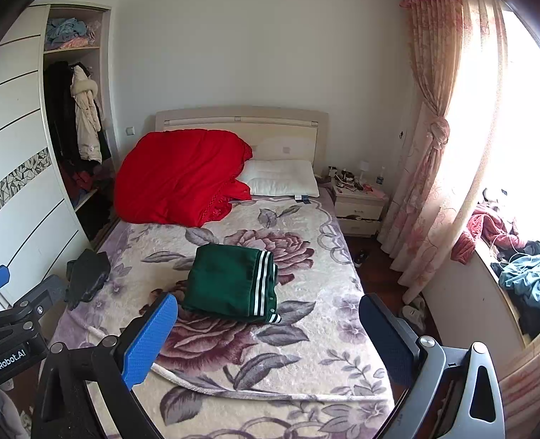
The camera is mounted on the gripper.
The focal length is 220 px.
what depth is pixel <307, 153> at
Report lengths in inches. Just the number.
76.3
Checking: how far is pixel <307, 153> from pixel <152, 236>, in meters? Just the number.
1.460
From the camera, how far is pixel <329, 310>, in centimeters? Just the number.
90.4
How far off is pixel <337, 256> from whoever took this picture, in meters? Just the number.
1.219
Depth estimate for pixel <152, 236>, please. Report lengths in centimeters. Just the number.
122.9
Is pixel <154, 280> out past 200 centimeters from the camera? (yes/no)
no
